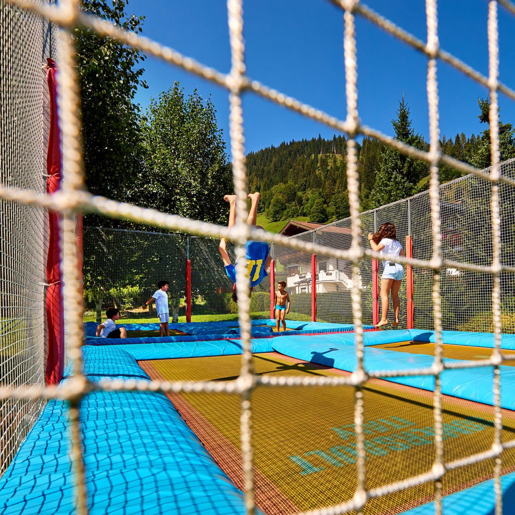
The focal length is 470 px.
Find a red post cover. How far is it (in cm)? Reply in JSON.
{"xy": [53, 243], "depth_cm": 341.3}
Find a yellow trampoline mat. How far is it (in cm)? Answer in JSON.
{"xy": [328, 438], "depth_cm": 269.0}
